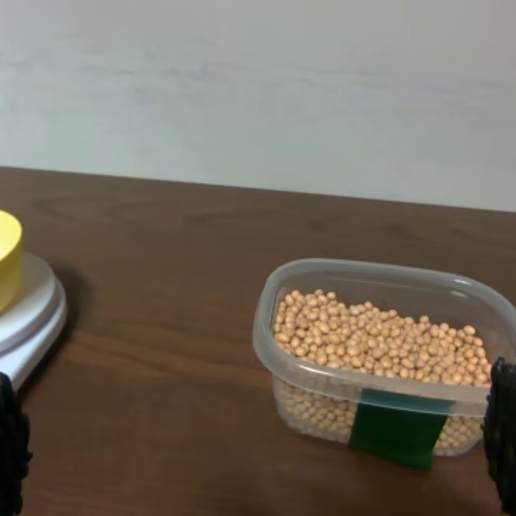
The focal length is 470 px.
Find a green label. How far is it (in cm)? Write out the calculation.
Pixel: (394, 432)
Edge pixels: (357, 413), (437, 436)
Span in the image = √((437 − 357)² + (436 − 413)²) = 83 px
Real span ≈ 4.6 cm
Distance = focal length × real span ÷ span in the image = 470 × 4.6 ÷ 83 = 26.0 cm
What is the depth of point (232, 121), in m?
0.583
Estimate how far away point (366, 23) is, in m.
0.509
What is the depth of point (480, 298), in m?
0.306
